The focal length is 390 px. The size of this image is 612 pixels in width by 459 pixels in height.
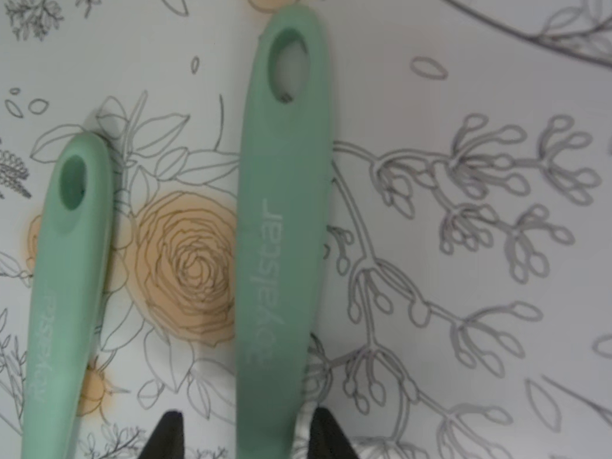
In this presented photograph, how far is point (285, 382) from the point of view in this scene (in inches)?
3.65

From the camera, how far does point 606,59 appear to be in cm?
7.7

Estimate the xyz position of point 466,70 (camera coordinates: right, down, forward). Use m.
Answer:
(0.030, -0.029, 0.080)

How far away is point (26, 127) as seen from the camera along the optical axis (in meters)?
0.10

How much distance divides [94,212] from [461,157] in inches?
3.27

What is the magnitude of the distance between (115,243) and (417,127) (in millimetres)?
80

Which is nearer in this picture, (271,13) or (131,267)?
(271,13)

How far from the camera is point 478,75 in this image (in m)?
0.08

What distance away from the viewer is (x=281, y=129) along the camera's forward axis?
8.0cm

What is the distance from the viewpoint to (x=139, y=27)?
86 mm

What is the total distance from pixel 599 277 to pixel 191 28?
0.10m

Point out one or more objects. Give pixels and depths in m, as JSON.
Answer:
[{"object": "spatula", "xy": [280, 251], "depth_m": 0.085}]

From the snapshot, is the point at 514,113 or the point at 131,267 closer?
the point at 514,113

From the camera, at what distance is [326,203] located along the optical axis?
3.44 inches

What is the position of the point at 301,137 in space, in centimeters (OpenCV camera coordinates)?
(-0.1, -1.8, 8.1)

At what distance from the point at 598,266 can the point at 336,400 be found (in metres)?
0.06

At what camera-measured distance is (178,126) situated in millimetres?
91
